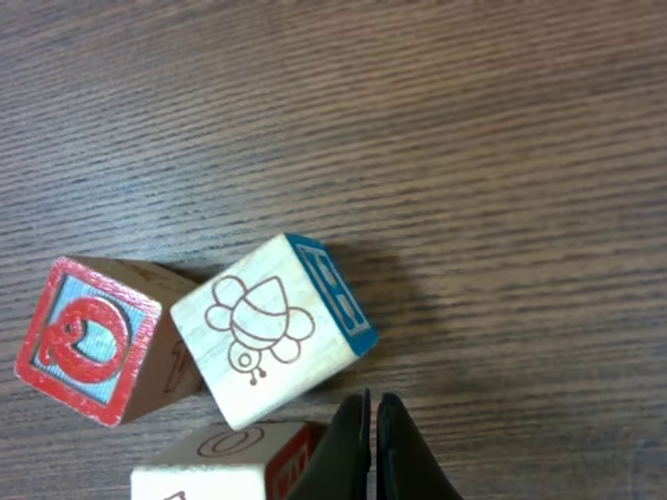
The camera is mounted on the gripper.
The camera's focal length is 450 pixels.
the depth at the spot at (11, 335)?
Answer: 14.6cm
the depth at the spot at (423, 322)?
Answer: 11.3cm
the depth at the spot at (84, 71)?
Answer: 14.6cm
